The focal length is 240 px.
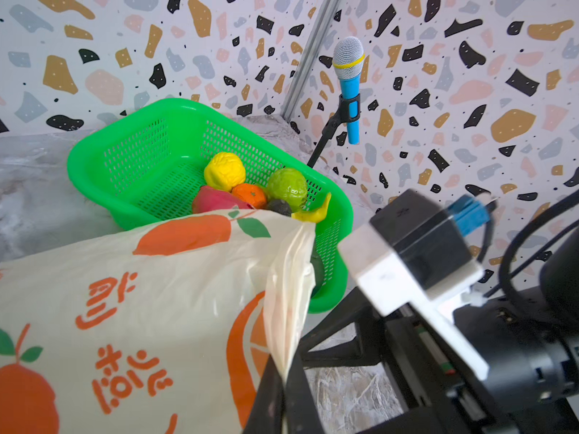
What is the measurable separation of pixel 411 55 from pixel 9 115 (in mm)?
765

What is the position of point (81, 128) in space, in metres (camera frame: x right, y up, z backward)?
(-0.377, 0.148, -0.444)

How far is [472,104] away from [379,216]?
60.1 cm

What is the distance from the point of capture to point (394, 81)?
2.036 ft

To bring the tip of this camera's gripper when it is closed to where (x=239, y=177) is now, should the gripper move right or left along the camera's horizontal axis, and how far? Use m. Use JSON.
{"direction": "left", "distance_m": 0.088}

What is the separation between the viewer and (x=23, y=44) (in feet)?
1.099

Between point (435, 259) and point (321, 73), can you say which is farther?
point (321, 73)

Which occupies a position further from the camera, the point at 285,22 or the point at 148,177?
the point at 285,22

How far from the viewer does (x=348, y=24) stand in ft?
2.111

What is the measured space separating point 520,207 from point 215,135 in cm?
66.3

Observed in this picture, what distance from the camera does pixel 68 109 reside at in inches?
16.33

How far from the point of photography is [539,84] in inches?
18.96

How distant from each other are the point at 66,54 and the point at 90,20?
59 mm

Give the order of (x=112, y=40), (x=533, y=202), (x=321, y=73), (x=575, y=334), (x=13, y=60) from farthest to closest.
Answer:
(x=321, y=73), (x=533, y=202), (x=112, y=40), (x=13, y=60), (x=575, y=334)

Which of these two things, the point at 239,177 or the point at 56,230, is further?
the point at 239,177

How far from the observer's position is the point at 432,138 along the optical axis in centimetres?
60.6

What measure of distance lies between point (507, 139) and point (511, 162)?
47 mm

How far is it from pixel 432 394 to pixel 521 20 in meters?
0.660

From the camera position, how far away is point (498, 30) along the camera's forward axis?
19.51 inches

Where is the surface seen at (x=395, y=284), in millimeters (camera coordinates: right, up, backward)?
(46, -28, -105)

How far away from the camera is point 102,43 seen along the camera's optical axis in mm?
392

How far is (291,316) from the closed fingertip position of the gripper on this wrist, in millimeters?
20

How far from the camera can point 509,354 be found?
0.133m

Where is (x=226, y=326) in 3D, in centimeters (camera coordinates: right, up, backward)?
(-3.4, -5.5, -12.8)

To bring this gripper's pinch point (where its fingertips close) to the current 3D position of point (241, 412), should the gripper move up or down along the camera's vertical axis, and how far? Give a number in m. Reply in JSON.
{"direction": "down", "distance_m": 0.025}

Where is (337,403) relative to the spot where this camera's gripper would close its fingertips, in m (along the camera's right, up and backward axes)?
(0.067, -0.186, -0.233)

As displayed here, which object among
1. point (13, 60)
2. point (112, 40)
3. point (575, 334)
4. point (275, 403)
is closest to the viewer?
point (275, 403)
